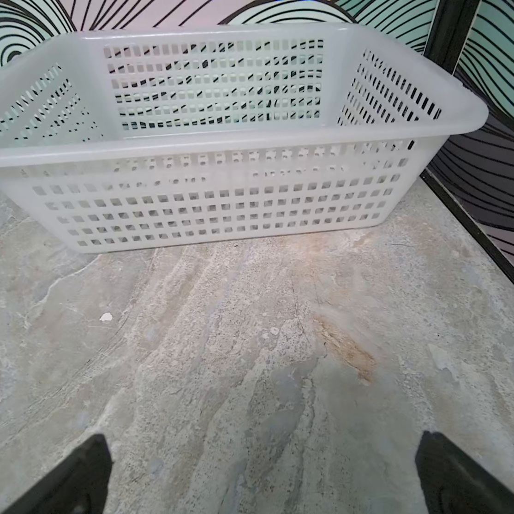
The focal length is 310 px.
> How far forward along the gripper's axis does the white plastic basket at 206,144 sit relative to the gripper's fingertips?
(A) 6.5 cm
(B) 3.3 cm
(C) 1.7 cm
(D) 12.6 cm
D
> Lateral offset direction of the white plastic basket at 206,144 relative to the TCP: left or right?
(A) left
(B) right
A
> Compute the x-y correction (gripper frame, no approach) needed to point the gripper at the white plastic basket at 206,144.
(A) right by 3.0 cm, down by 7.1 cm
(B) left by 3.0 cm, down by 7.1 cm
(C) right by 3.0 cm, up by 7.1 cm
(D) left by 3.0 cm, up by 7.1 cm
D
